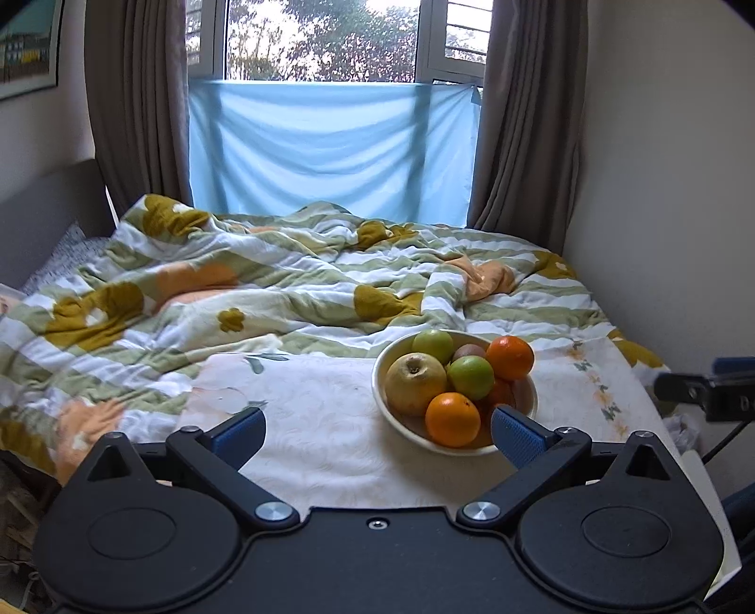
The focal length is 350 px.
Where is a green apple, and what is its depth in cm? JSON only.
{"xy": [470, 374], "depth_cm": 36.2}
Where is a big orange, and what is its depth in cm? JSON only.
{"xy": [452, 418], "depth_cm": 32.6}
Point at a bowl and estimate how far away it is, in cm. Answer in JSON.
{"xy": [407, 429], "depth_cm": 34.1}
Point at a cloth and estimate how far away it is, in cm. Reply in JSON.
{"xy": [536, 69], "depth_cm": 99.1}
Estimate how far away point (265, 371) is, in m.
0.439
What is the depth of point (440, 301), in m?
0.835
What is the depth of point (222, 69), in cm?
111.3
